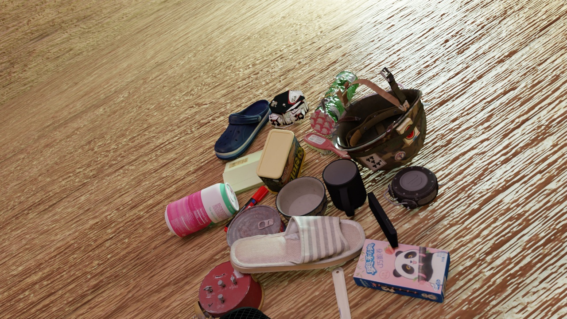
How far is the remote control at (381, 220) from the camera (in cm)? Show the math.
Edges: (368, 192), (398, 246)
Real size across the view ≈ 12.1 cm
Size in pixels = sqrt((398 - 368)^2 + (246 - 192)^2) = 62 px
Focal length ≈ 410 px
Depth = focal length * real size / size in pixels = 410 * 12.1 / 62 = 80.0 cm
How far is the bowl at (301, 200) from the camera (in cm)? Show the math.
Edges: (275, 199), (327, 199)
Real size across the view ≈ 11.5 cm
Size in pixels = 327 - 275 = 52 px
Depth = focal length * real size / size in pixels = 410 * 11.5 / 52 = 90.7 cm
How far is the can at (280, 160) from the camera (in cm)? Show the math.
Edges: (291, 131), (271, 191)
Real size across the view ≈ 15.2 cm
Size in pixels = sqrt((291 - 271)^2 + (191 - 131)^2) = 63 px
Depth = focal length * real size / size in pixels = 410 * 15.2 / 63 = 98.9 cm
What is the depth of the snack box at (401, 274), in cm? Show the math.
Edges: (358, 258), (447, 276)
Real size across the view ≈ 16.3 cm
Size in pixels = sqrt((447 - 358)^2 + (276 - 258)^2) = 91 px
Depth = focal length * real size / size in pixels = 410 * 16.3 / 91 = 73.4 cm
